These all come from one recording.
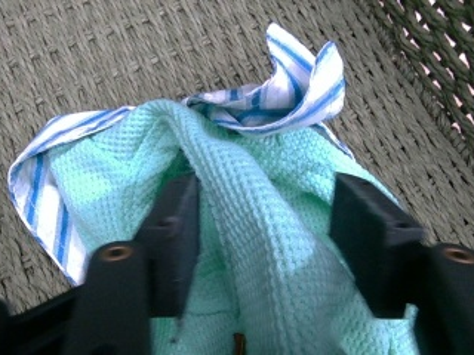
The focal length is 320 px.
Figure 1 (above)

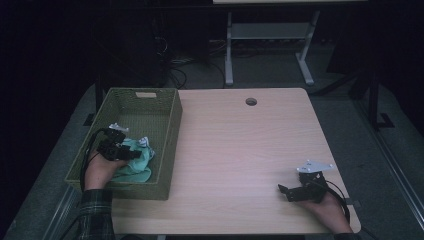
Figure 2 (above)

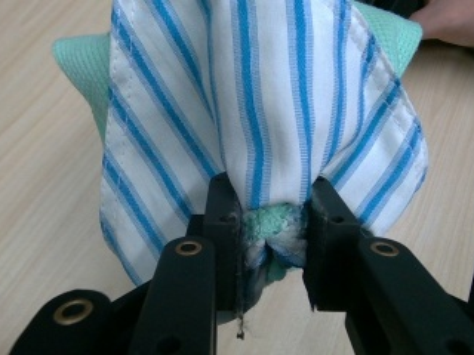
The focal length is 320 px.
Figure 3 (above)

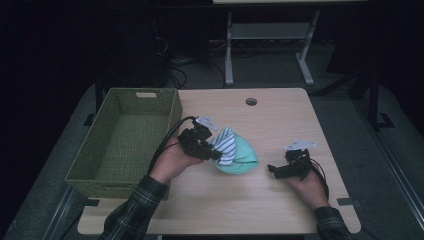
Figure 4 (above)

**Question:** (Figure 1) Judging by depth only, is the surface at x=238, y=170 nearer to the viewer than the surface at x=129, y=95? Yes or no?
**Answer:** yes

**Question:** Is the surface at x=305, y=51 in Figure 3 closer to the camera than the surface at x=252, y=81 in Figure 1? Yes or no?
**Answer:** yes

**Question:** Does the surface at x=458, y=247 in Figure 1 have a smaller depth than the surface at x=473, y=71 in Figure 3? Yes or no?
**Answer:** yes

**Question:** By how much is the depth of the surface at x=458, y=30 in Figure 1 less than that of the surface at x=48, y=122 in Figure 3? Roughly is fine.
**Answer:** 105 millimeters

